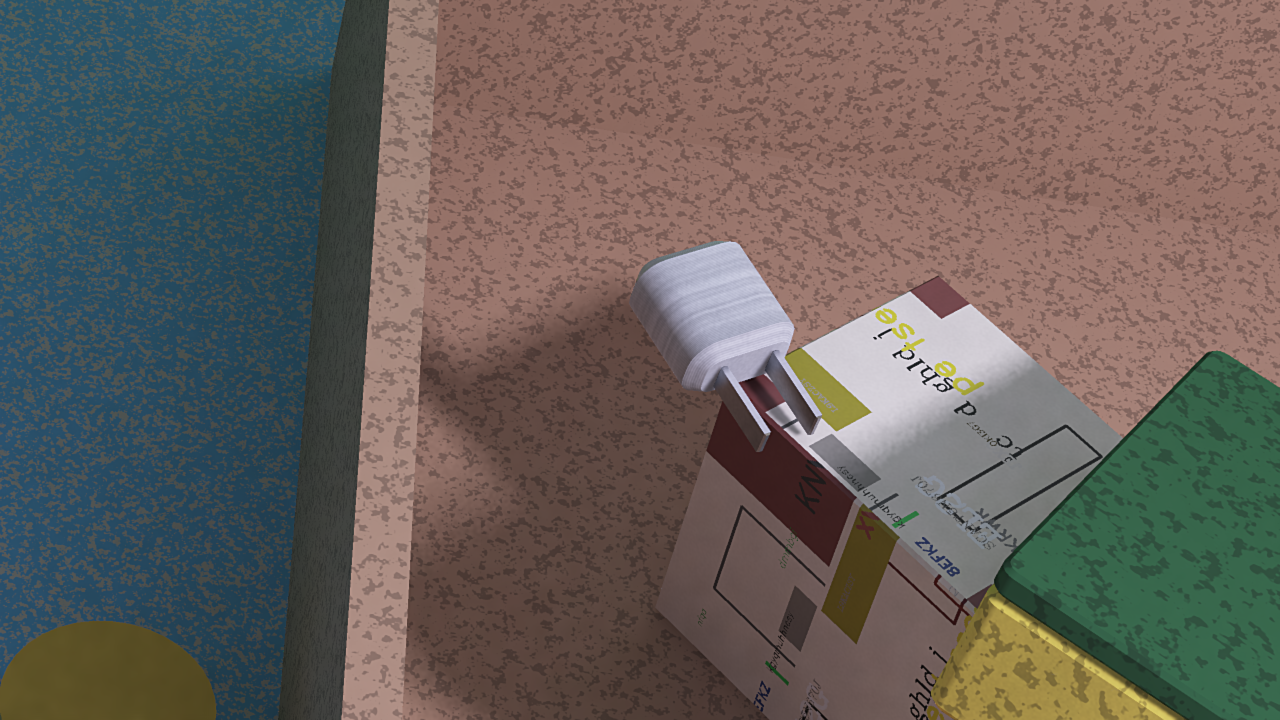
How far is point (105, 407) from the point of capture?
32.20 inches

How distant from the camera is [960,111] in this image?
35.93 inches

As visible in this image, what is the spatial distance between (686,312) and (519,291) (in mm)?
130

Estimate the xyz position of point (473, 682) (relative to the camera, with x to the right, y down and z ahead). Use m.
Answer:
(-0.036, 0.069, 0.780)

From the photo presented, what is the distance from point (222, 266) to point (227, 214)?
0.059 ft

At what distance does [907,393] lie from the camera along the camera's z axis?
765 mm

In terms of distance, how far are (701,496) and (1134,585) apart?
0.457ft

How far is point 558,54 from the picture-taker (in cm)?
89.9

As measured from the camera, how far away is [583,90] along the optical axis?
907 mm

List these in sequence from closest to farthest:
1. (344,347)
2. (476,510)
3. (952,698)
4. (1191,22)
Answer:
(952,698), (344,347), (476,510), (1191,22)

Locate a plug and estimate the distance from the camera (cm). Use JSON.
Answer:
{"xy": [721, 330], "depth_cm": 74.3}

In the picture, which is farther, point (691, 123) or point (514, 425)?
point (691, 123)

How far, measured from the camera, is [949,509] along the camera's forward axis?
0.74 m

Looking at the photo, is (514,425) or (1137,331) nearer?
(514,425)

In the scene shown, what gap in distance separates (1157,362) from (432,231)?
0.18m

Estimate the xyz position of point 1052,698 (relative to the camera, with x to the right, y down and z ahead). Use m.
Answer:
(0.074, 0.061, 0.655)

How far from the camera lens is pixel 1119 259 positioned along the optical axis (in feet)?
3.03

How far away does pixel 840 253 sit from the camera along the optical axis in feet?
2.96
